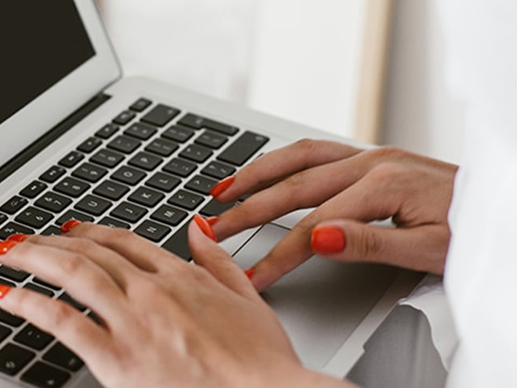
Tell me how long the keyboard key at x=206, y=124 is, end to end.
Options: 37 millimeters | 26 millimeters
37 millimeters
